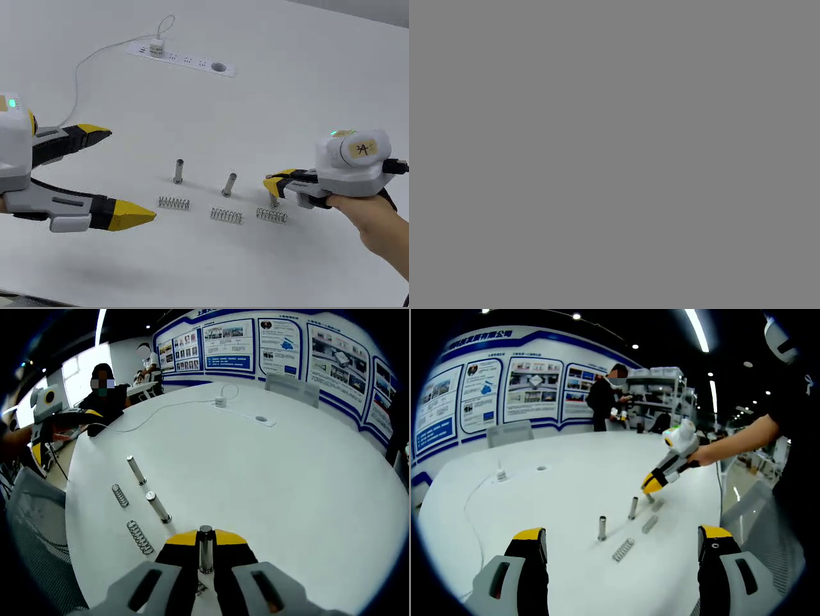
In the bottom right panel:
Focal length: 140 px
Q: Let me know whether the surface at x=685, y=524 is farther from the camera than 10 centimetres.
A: Yes
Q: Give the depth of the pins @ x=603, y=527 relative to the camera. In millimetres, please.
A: About 217 millimetres.
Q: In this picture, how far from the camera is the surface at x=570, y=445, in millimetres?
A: The camera is 822 millimetres from the surface at x=570, y=445.
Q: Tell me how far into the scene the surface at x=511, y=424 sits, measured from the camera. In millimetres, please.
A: 773 millimetres or so.
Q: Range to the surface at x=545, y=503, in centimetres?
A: Roughly 30.1 centimetres from the viewpoint.
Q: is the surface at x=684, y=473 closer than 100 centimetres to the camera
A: Yes
